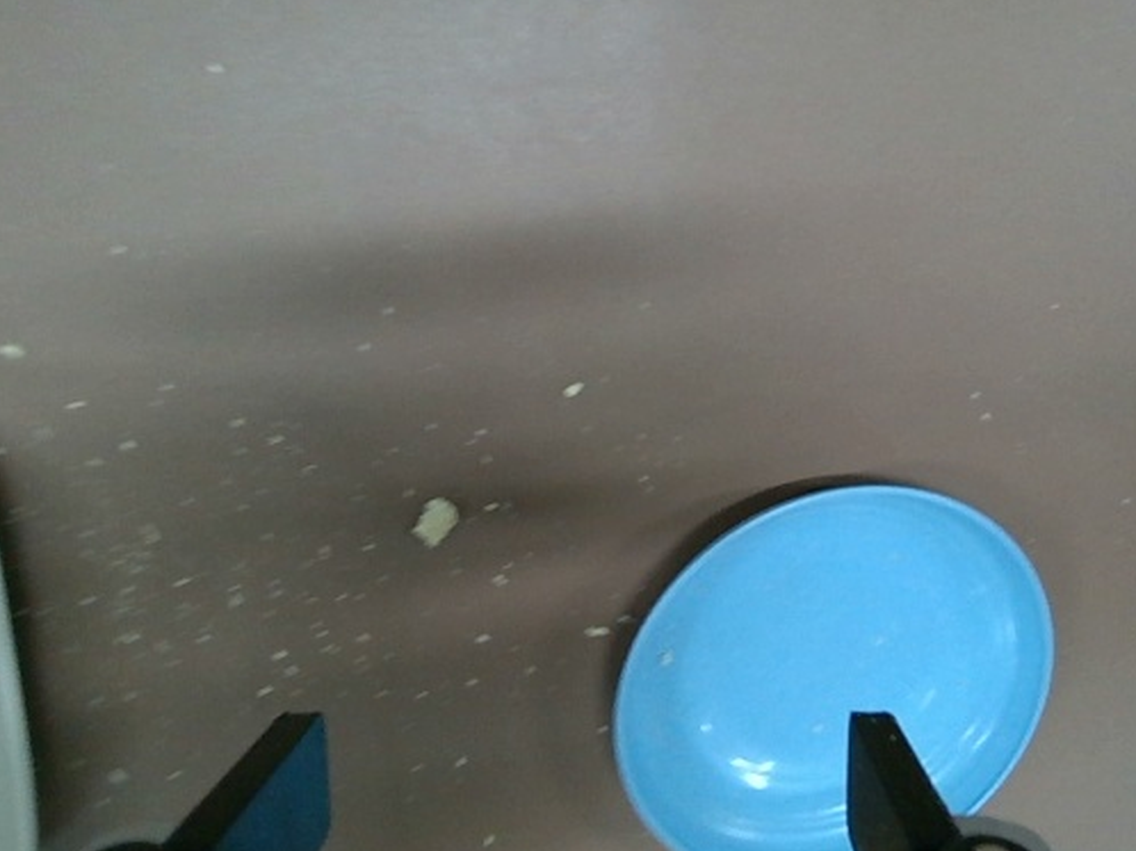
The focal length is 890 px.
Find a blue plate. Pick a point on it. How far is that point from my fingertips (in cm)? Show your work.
Where the fingertips would meet: pixel (591, 732), depth ≈ 16.4 cm
Blue plate: pixel (854, 598), depth ≈ 38.8 cm
Ahead = object depth - fingertip depth = 38.8 - 16.4 = 22.4 cm
Right of the fingertips ≈ 10.2 cm
Down from the fingertips ≈ 2.6 cm
Total distance = √(ahead² + right² + down²) = √(22.4² + 10.2² + 2.6²) = 24.7 cm
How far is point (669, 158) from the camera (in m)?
0.329
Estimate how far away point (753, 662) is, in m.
0.388
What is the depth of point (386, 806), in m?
0.380
